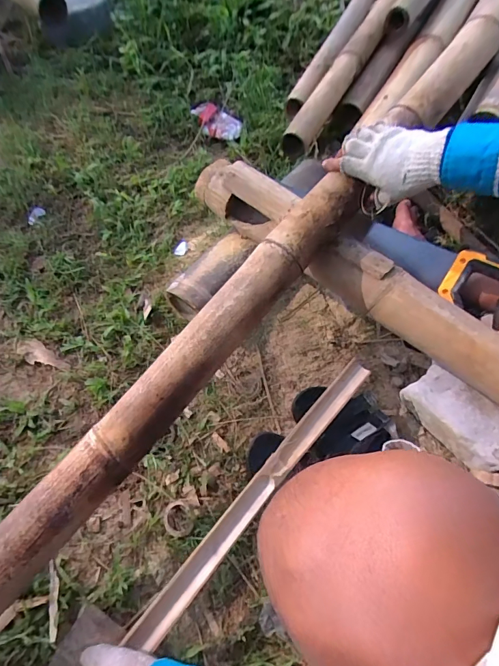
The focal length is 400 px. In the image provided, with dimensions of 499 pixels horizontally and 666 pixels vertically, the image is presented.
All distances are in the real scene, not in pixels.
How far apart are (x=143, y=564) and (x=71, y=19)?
1.607 metres

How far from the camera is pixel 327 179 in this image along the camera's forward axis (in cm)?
61.7

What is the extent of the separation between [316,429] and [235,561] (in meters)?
0.242

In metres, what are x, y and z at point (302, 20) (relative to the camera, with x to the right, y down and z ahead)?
(0.135, -0.813, 1.040)

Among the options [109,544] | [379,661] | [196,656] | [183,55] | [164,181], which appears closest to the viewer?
[379,661]

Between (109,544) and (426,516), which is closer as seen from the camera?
(426,516)

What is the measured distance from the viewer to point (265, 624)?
1.852ft

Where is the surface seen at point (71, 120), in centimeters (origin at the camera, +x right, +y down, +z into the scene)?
(-48.5, -57.7, 105.4)

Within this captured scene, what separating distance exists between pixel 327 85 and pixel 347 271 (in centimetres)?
43.2

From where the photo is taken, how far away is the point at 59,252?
33.48 inches

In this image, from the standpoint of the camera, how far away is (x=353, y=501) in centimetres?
16.8

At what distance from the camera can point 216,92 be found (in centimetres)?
105.7

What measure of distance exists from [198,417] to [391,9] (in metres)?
0.942

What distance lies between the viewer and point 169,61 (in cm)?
110.5

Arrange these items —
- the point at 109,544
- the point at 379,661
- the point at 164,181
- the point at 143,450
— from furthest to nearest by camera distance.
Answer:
the point at 164,181, the point at 109,544, the point at 143,450, the point at 379,661

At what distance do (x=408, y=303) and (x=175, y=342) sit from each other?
13.91 inches

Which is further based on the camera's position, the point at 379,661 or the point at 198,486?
the point at 198,486

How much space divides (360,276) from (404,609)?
531 mm

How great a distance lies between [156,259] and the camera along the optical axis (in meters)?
0.832

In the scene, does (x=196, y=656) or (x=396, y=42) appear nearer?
(x=196, y=656)

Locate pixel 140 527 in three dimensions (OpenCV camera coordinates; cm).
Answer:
(-17.8, 31.6, 63.6)

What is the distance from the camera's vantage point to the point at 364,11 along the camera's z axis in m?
0.982

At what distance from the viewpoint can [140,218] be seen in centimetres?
87.2
